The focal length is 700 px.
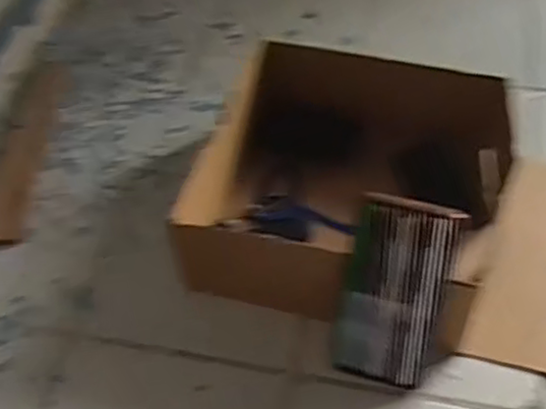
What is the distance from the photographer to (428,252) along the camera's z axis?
52.0 cm

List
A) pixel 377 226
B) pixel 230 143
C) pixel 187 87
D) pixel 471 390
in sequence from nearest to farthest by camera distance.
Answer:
pixel 377 226
pixel 471 390
pixel 230 143
pixel 187 87

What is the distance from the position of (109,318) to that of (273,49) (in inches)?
12.32

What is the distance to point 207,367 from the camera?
1.949 feet

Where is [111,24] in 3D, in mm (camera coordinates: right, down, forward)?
(-215, -241, 928)

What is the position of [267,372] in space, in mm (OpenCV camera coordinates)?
(-5, 140, 585)

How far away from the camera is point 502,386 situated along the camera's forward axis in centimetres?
58.5

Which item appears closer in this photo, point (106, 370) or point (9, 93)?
point (106, 370)

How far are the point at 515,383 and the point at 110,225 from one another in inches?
15.68

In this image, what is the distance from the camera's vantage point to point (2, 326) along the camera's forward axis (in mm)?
639

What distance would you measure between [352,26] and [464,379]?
49.4 cm

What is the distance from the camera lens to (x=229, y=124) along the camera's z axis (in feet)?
2.185

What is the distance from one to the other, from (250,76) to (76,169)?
0.221m

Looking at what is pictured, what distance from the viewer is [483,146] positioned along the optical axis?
72.9 centimetres

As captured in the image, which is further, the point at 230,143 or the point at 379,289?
the point at 230,143

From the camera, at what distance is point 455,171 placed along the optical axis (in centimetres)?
73.5

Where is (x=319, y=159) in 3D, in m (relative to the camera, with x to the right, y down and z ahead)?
(0.049, -0.047, 0.742)

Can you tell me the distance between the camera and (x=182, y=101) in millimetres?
836

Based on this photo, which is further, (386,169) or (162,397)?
(386,169)

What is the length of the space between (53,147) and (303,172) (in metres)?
0.281

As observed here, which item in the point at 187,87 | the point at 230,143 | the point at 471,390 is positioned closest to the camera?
the point at 471,390

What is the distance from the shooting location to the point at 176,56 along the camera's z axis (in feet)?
2.897

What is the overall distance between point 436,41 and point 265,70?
0.290m
